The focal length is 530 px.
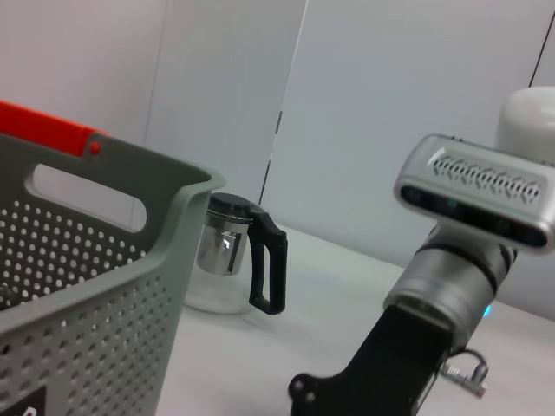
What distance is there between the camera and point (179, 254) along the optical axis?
0.31 meters

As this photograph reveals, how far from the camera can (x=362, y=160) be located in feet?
3.06

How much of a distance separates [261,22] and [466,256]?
23.14 inches

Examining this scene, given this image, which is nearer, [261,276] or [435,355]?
[435,355]

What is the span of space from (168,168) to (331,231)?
2.111 feet

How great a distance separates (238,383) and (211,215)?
0.18 meters

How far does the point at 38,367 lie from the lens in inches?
8.70

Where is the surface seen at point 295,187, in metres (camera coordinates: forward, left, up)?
(0.990, -0.044, 0.046)

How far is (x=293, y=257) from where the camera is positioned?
825mm

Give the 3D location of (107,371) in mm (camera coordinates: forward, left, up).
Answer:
(274, 84, -82)

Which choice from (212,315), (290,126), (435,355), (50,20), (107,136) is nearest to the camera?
(435,355)

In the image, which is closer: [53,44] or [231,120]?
[53,44]

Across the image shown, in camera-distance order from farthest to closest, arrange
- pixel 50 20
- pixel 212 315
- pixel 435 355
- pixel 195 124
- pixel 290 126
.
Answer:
pixel 290 126 > pixel 195 124 > pixel 212 315 > pixel 50 20 > pixel 435 355

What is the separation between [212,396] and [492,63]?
67.8cm

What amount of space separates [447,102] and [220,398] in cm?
63.5

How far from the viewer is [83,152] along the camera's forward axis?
0.40 metres

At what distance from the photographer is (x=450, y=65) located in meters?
0.86

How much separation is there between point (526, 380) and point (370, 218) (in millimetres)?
402

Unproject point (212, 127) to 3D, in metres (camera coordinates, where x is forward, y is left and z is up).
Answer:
(0.785, 0.089, 0.125)

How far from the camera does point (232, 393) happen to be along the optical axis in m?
0.45

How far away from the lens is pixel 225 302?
1.922 ft

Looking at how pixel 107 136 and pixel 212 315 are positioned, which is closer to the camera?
pixel 107 136

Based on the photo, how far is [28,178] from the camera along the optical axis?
1.368ft
